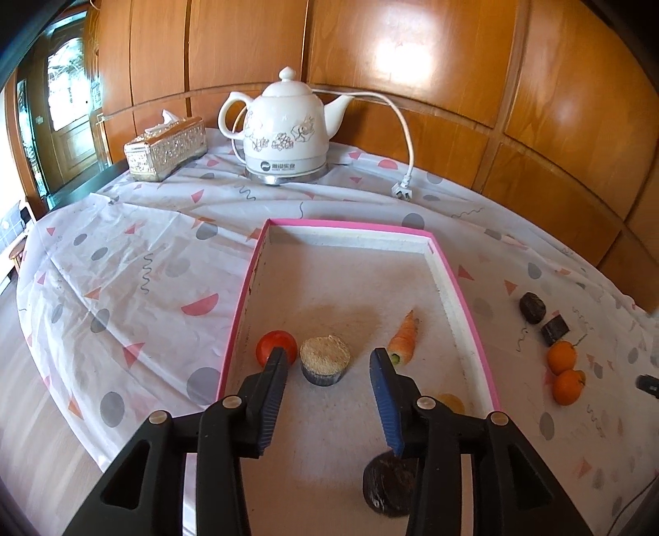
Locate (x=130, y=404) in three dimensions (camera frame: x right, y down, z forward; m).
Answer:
(-0.157, 0.094, 0.140)

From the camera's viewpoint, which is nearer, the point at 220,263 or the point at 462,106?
the point at 220,263

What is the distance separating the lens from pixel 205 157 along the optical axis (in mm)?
471

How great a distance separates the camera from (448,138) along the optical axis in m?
0.368

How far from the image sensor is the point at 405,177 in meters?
0.348

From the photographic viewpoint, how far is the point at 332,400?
6.57 inches

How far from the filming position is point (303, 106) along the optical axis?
0.315 meters

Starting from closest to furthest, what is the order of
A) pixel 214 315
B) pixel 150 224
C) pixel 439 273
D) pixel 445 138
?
pixel 214 315, pixel 439 273, pixel 150 224, pixel 445 138

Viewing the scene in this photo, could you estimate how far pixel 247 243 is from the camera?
0.275 m

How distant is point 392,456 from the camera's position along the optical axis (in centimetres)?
12.1

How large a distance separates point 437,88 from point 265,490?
0.563 meters

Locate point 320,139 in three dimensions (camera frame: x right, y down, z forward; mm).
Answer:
(-11, -239, 360)

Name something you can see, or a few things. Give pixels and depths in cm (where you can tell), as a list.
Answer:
- round rice-topped cake [324,359]: 16.3 cm
- carrot [405,338]: 18.4 cm
- tomato [274,342]

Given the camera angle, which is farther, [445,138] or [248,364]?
[445,138]

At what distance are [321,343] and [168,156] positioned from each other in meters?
0.503

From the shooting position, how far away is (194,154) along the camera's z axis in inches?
18.20

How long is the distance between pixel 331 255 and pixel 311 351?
0.129 m

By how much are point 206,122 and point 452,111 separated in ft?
2.007
